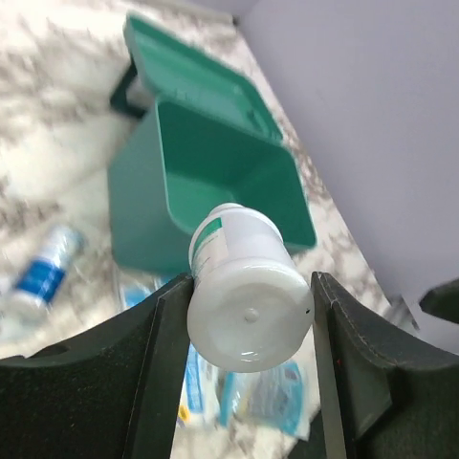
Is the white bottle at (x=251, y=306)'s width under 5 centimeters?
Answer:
Yes
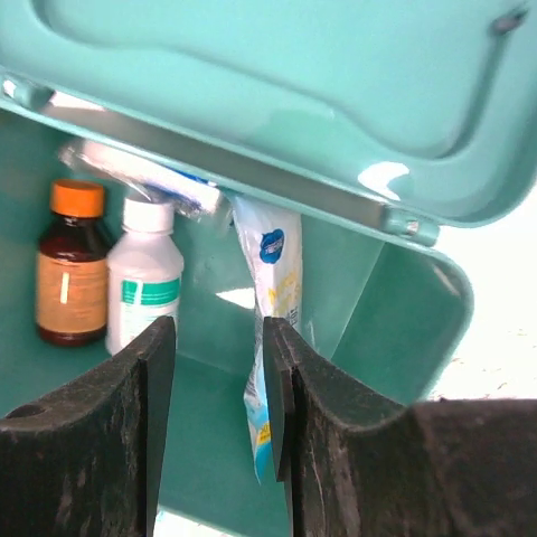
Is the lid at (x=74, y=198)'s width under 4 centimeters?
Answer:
Yes
